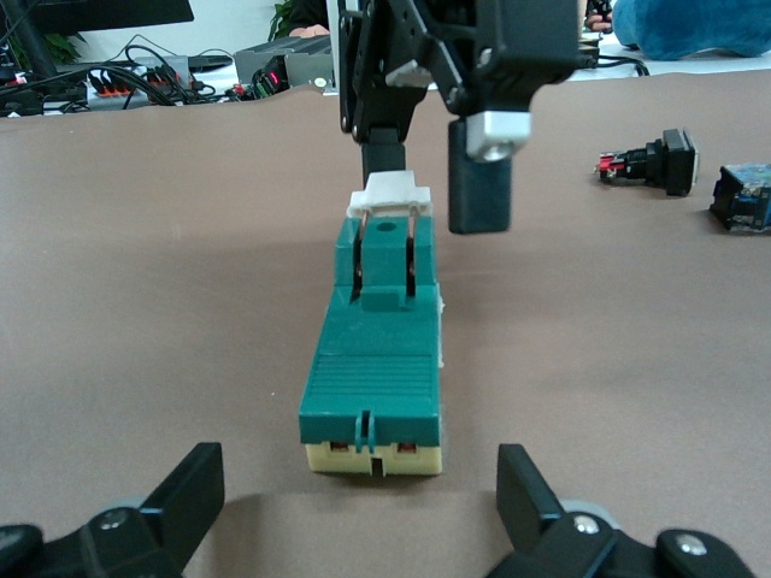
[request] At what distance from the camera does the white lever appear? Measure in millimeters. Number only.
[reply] 214
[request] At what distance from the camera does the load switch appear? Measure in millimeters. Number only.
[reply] 160
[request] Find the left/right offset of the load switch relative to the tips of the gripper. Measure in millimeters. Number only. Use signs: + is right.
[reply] 6
